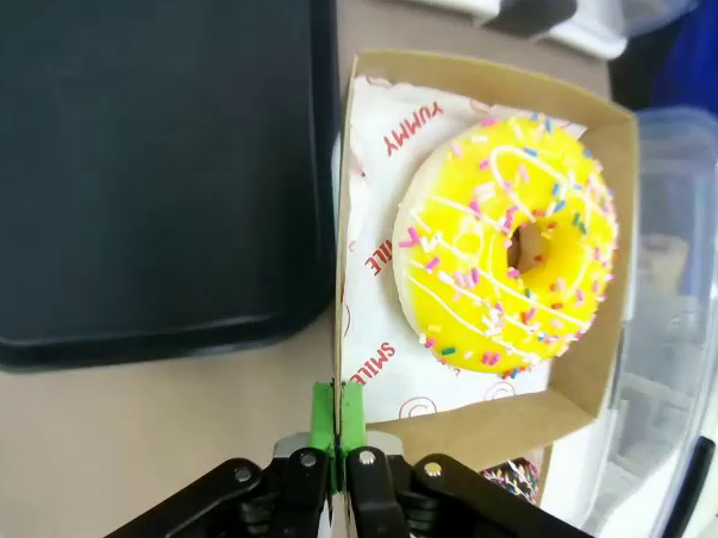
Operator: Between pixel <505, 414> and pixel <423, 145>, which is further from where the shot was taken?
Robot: pixel <505, 414>
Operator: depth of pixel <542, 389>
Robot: 183 millimeters
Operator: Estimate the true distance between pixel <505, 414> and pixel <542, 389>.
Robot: 28 millimeters
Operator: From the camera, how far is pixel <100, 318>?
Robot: 225 millimeters
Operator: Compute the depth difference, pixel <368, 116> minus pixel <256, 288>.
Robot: -129 millimeters
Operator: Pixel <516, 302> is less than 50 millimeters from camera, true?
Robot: no
